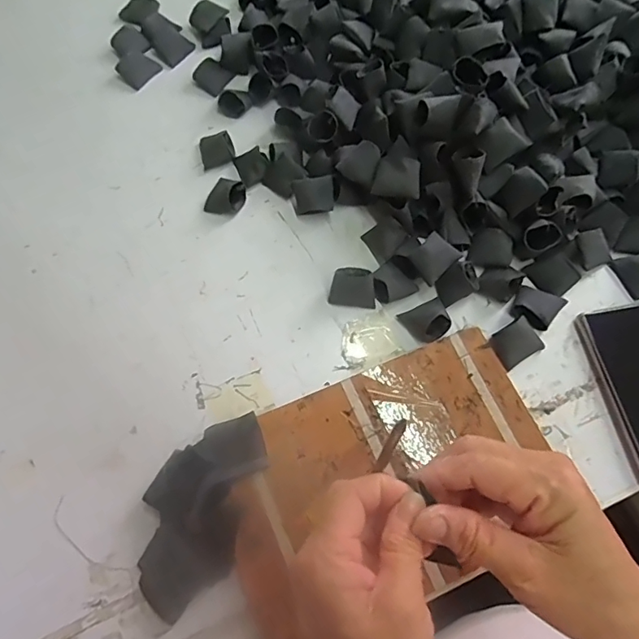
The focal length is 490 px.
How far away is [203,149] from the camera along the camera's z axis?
1.816ft

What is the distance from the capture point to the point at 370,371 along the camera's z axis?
456 millimetres

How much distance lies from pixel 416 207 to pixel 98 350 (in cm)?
34.0

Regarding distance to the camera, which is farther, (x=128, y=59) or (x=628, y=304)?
(x=128, y=59)

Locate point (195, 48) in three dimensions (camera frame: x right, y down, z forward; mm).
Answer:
(-156, -342, 623)

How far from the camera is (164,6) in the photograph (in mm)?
644

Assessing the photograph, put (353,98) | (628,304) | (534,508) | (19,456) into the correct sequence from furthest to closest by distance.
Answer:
(353,98)
(628,304)
(19,456)
(534,508)

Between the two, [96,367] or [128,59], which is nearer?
[96,367]

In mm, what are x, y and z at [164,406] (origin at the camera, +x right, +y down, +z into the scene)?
(-139, 78, 443)

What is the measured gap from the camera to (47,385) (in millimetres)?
459

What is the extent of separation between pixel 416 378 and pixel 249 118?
358 millimetres

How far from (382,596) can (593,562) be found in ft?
0.296

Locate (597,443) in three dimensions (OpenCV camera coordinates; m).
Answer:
(0.244, 0.109, 0.434)

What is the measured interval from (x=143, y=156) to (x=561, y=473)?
522 millimetres

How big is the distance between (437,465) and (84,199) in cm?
47.0

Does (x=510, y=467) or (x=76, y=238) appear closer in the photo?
(x=510, y=467)

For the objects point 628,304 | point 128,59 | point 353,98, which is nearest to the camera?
point 628,304

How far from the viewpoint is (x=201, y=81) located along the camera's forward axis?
0.591 m

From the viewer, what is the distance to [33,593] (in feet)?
1.277

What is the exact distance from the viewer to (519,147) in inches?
18.55

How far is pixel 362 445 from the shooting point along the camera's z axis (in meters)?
0.419

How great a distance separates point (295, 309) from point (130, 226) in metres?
0.199

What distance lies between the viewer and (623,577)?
8.25 inches
